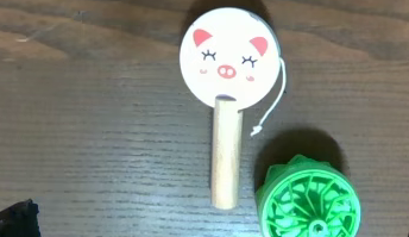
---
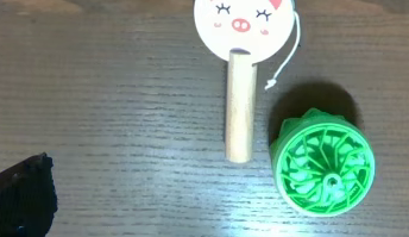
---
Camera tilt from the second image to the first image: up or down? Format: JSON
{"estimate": "up"}
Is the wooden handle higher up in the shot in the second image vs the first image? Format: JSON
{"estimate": "yes"}
